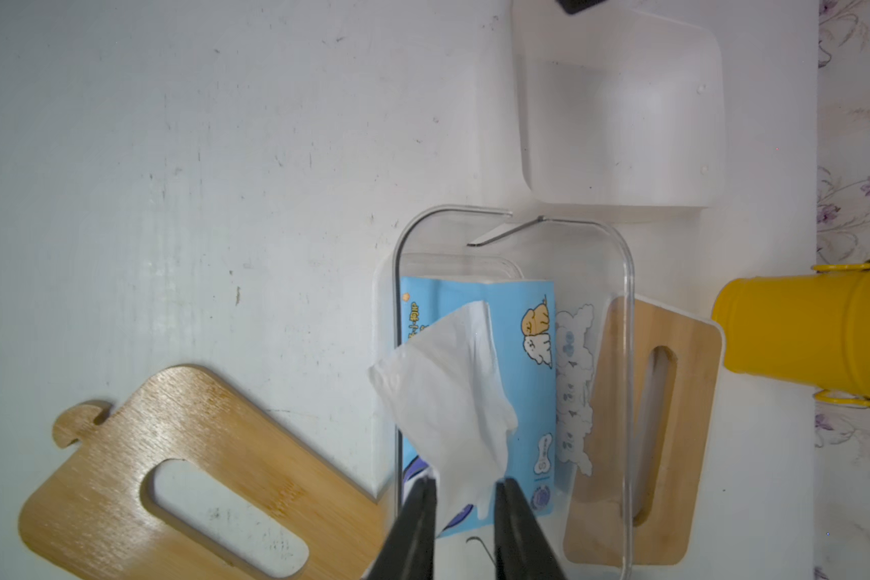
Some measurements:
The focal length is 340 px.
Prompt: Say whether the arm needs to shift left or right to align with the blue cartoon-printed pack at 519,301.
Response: right

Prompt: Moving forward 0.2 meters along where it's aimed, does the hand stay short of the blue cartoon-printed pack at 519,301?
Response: no

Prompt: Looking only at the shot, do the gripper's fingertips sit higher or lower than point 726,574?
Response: higher

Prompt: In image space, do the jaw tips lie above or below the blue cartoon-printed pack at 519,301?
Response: below

